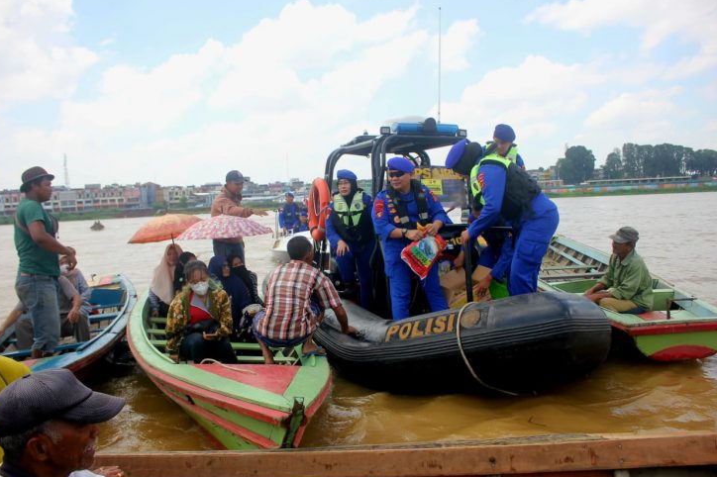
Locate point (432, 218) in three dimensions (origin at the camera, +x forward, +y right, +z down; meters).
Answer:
(4.66, 0.67, -0.18)

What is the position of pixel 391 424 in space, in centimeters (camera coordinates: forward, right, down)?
(383, 25, 138)

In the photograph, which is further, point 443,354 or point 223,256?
point 223,256

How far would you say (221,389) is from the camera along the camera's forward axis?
3256mm

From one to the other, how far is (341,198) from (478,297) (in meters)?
1.63

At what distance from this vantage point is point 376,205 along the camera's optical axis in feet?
15.1

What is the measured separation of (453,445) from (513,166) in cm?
257

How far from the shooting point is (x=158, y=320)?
5.59 m

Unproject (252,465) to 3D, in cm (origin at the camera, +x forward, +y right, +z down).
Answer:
(224, -46, 99)

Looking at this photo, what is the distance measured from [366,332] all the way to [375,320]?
23 cm

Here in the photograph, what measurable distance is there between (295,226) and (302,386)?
12.1 metres

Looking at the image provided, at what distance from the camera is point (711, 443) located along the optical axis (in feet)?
6.66

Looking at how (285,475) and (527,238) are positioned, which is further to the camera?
(527,238)

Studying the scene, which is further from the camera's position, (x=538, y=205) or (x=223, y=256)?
(x=223, y=256)

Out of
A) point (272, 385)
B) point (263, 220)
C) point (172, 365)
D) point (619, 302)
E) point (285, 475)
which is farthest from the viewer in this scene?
point (263, 220)

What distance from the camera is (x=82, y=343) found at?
5009 millimetres

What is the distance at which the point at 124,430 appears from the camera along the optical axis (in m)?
4.41

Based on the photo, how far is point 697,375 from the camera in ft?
15.2

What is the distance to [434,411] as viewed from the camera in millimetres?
3891

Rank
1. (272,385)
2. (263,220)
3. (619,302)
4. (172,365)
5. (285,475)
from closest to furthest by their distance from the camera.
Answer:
(285,475) → (272,385) → (172,365) → (619,302) → (263,220)

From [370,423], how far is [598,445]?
212 cm

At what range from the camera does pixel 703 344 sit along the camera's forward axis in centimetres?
446

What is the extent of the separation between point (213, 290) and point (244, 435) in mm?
1490
